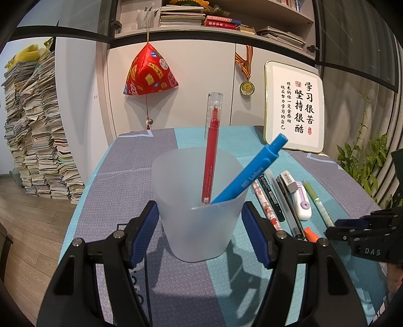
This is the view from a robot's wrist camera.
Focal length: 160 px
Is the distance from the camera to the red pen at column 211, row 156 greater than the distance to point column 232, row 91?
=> no
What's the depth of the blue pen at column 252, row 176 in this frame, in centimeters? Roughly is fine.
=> The depth is 8 cm.
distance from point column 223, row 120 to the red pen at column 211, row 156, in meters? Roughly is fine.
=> Just about 0.57 m.
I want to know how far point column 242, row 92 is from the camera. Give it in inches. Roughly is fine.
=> About 23 in from the camera.
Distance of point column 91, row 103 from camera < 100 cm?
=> yes
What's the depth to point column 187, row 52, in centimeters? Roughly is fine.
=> Close to 47 cm.
